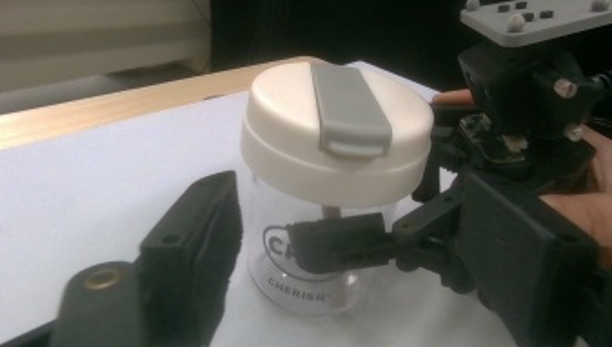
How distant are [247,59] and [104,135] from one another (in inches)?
51.74

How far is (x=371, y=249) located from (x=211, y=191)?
0.253 feet

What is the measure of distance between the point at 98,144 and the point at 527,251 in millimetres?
326

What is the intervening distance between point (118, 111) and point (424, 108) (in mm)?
350

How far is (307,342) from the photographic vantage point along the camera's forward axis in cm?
20.0

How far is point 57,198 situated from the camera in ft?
0.855

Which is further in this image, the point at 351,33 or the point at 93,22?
the point at 93,22

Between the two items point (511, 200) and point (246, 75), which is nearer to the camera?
point (511, 200)

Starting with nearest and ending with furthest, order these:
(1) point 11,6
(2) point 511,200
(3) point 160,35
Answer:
(2) point 511,200, (1) point 11,6, (3) point 160,35

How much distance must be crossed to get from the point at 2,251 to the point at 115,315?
0.215 m

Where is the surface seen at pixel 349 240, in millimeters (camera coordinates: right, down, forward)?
(17, 26, 150)

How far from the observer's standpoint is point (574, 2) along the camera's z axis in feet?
0.488

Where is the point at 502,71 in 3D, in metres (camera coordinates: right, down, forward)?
(0.073, -0.038, 0.145)

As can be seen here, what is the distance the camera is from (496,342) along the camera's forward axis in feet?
0.703

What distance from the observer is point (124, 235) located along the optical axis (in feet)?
0.798

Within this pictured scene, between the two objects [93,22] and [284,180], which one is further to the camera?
[93,22]

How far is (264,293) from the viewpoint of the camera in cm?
21.5

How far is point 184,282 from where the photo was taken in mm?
71

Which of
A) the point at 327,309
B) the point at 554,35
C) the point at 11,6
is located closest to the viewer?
the point at 554,35

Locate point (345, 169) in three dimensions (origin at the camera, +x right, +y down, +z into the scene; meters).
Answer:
(0.015, -0.001, 0.146)

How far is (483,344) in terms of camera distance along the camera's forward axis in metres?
0.212

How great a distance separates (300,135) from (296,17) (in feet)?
4.123

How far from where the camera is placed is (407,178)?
156 millimetres
